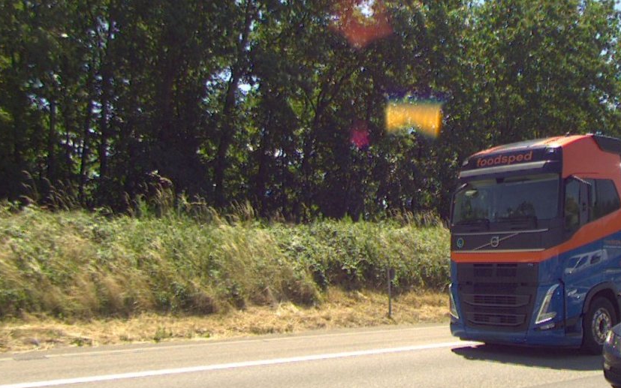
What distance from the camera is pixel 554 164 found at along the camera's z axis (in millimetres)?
11974

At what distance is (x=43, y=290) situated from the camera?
571 inches

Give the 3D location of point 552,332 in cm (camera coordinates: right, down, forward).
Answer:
(392, 215, 1173)

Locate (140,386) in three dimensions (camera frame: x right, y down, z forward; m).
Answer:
(-2.01, 2.21, 8.85)

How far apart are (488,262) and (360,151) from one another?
22.6 meters

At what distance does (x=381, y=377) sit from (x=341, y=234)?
1174cm

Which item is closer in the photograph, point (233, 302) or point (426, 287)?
point (233, 302)

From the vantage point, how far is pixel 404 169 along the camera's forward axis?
114 feet

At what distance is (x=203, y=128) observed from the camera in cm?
3012

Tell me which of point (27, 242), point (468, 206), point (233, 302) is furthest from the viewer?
point (233, 302)

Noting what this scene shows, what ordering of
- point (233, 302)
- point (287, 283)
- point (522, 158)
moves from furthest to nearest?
1. point (287, 283)
2. point (233, 302)
3. point (522, 158)

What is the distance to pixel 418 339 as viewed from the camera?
46.6ft

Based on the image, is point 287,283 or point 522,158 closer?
point 522,158

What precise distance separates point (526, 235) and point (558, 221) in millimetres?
636

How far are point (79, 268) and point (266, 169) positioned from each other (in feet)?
62.8

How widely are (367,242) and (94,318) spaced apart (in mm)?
8618

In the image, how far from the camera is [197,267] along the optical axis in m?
17.0

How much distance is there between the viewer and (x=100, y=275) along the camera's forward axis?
1523 centimetres

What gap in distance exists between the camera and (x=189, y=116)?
99.5 ft

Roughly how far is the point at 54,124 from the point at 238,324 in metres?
22.5

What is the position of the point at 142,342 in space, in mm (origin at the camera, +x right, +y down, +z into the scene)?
(-3055, 2627, 13667)

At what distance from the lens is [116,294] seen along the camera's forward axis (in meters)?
15.2
